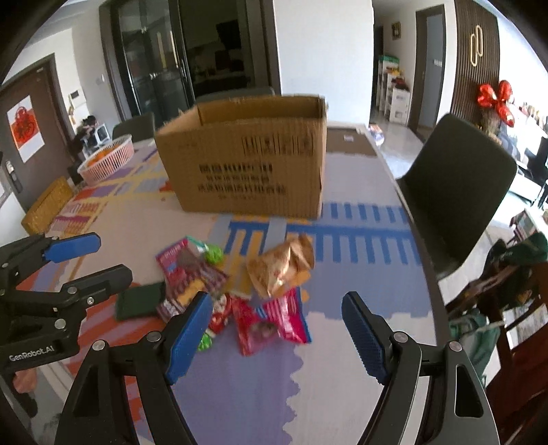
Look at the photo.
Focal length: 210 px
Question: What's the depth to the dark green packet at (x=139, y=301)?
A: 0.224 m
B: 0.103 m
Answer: A

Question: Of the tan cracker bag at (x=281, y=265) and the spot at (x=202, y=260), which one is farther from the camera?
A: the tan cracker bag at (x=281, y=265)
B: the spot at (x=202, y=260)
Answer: B

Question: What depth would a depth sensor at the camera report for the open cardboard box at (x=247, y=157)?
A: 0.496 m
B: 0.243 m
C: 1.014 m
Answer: B

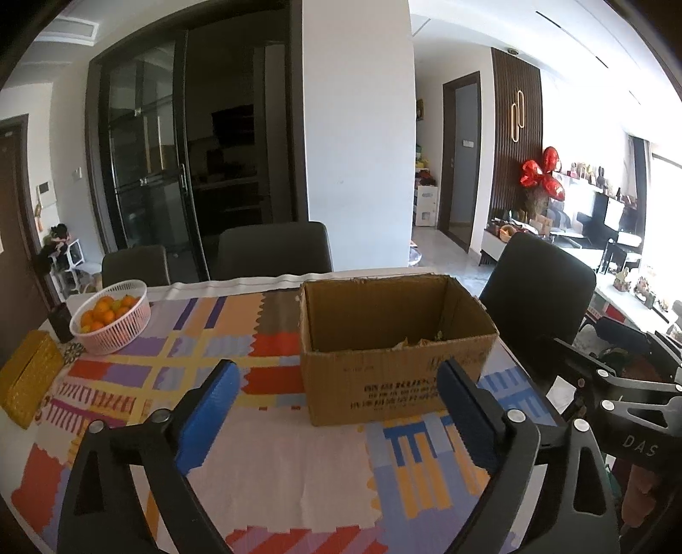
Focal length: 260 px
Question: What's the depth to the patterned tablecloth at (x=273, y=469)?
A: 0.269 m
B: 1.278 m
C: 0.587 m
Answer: A

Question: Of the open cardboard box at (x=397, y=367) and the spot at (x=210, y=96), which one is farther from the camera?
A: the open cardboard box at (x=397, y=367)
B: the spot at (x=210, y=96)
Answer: B

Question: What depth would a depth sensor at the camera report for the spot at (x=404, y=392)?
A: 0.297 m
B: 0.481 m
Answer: A

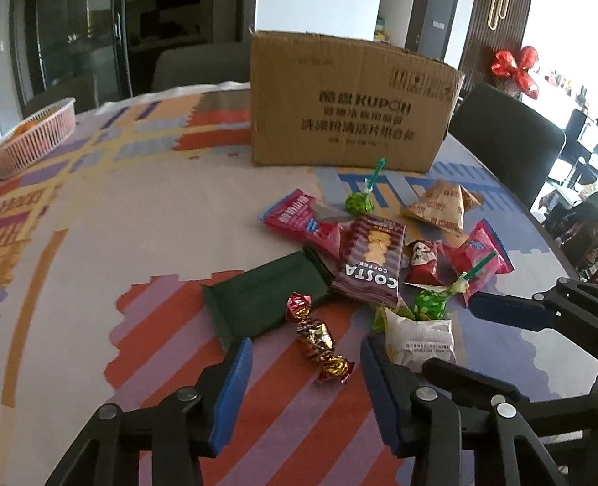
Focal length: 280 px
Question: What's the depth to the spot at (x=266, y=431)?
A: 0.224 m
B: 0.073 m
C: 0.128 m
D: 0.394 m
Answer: C

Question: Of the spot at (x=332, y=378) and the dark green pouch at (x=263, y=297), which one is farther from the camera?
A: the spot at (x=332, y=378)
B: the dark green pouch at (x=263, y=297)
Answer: B

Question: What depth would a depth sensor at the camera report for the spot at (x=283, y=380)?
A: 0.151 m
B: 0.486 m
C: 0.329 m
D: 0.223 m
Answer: A

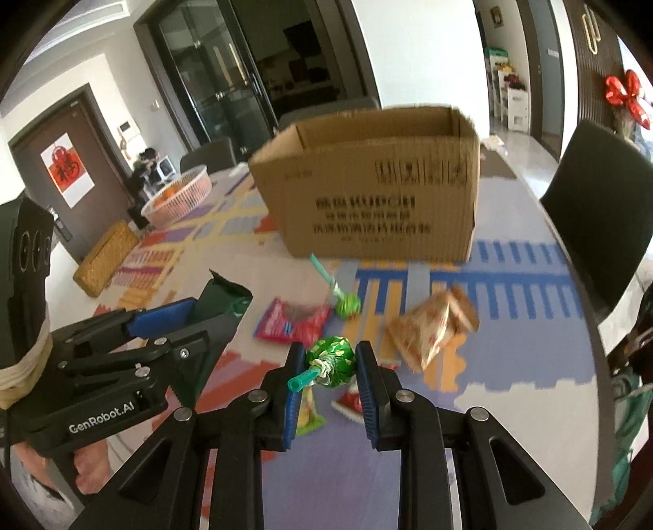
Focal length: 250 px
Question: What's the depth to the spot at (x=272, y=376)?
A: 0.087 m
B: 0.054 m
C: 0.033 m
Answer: A

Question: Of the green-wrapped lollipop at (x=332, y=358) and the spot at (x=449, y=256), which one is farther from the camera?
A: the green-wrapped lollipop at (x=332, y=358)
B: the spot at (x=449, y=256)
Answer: B

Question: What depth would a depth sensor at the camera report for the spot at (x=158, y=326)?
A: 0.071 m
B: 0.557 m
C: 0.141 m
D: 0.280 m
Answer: C

